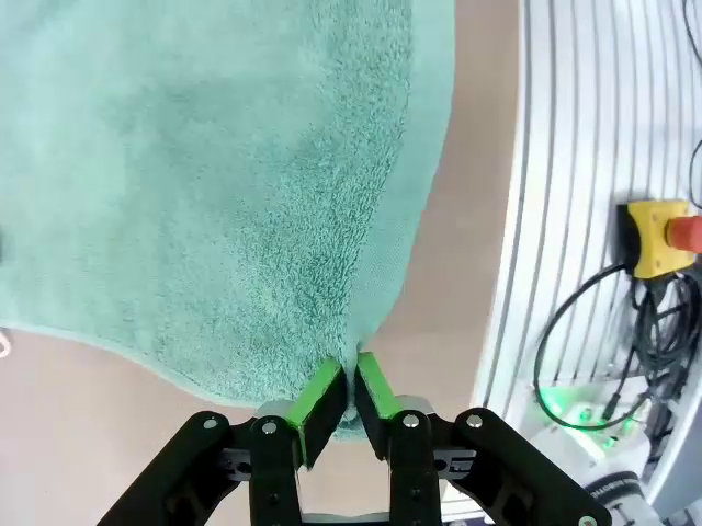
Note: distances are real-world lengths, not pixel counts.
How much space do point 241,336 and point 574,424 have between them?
1.356 feet

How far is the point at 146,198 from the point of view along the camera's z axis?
205 mm

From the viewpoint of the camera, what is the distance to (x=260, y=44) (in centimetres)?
17.9

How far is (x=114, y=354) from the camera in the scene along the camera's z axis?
24.3 centimetres

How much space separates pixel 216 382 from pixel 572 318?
14.95 inches

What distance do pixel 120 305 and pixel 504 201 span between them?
0.247 metres

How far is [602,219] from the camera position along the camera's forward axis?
0.379 meters

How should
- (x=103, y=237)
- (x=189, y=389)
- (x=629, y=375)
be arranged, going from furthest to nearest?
(x=629, y=375) > (x=189, y=389) > (x=103, y=237)

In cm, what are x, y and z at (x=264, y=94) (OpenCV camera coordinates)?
(-4.4, -9.0, 18.7)

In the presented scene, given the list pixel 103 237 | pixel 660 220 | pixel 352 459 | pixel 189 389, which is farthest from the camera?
pixel 660 220

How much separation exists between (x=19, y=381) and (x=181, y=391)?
0.551 feet

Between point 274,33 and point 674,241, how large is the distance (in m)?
0.403

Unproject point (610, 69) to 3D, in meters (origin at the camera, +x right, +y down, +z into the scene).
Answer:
(0.287, -0.222, 0.333)

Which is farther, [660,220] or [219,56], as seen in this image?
[660,220]

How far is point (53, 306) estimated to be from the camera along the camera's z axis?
0.720 feet

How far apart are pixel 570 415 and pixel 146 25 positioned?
559 mm

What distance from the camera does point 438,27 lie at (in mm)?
147

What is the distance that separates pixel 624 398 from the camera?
0.393 m

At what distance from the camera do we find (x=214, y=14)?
0.175 m

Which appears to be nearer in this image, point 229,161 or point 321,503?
point 229,161

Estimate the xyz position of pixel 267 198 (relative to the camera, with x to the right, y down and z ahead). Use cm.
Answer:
(-4.3, -3.7, 20.1)

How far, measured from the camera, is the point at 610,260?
39.3cm
